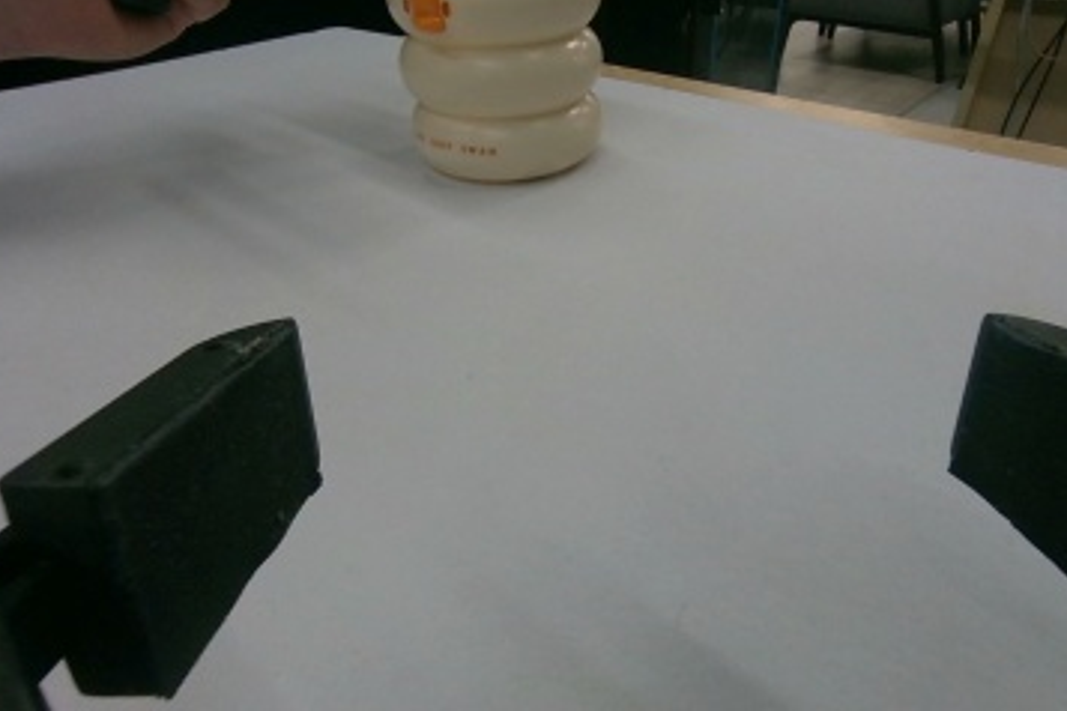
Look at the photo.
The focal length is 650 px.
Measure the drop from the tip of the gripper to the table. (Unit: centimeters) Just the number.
5.8

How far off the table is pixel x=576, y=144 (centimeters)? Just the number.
1.5

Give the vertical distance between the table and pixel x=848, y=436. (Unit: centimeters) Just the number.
0.0

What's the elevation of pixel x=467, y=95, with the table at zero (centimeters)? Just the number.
4.5

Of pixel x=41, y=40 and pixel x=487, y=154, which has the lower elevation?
pixel x=487, y=154

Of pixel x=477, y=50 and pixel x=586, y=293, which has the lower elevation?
pixel x=586, y=293

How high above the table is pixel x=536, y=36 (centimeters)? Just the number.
6.8

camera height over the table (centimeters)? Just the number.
13.2

